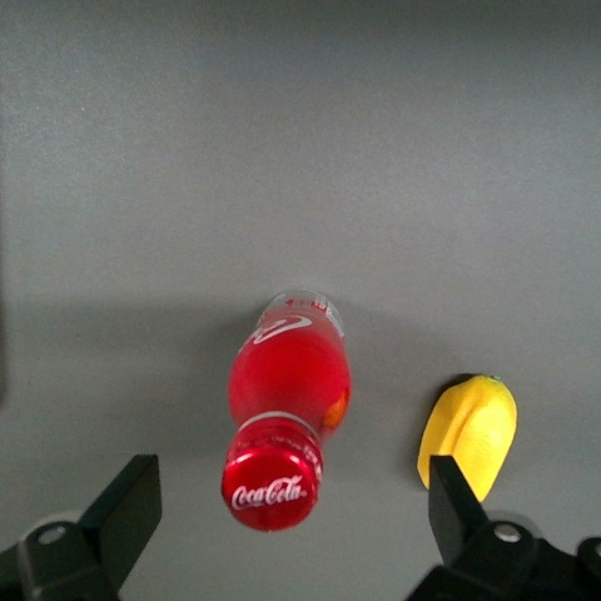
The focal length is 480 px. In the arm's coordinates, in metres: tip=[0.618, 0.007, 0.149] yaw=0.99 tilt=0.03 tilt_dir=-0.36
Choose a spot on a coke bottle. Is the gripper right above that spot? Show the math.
Coke bottle: pixel (289, 378)
Where the gripper would land: (288, 466)
Gap right in the image ≈ 0.001 m
Gap up in the image ≈ 0.026 m
Image right, in the arm's axes = (cos(yaw), sin(yaw)) = (cos(0.99), sin(0.99)) = (0.549, 0.836)
Image up, in the arm's axes = (-sin(yaw), cos(yaw)) = (-0.836, 0.549)
Move = gap right · image right + gap up · image up = 0.001 · (0.549, 0.836) + 0.026 · (-0.836, 0.549) = (-0.021, 0.015) m
New position = tip + move = (0.618, 0.007) + (-0.021, 0.015) = (0.597, 0.022) m
Distance to move = √((-0.021)² + 0.015²) = 0.026 m
Lined up (within 0.02 m)? 0.026 ≥ 0.02, so no
